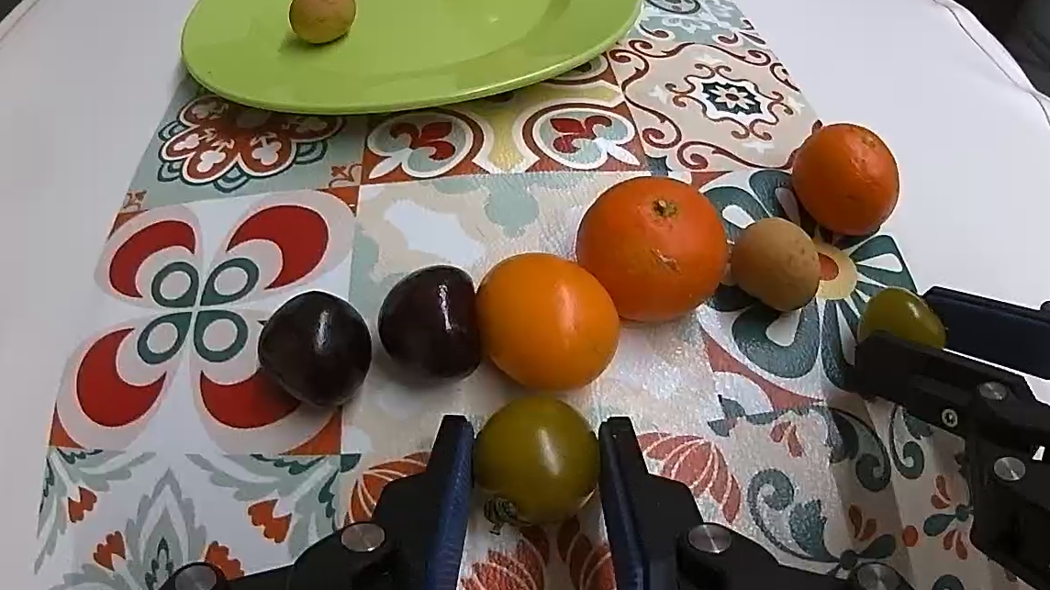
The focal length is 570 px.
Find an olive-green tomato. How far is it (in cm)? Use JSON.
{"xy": [533, 450], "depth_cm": 11.1}
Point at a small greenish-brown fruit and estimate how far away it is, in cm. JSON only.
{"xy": [773, 260], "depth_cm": 14.7}
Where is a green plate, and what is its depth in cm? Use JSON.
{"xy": [427, 40], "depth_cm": 22.4}
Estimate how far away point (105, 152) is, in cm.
18.8
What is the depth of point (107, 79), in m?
0.221
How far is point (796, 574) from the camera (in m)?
0.072
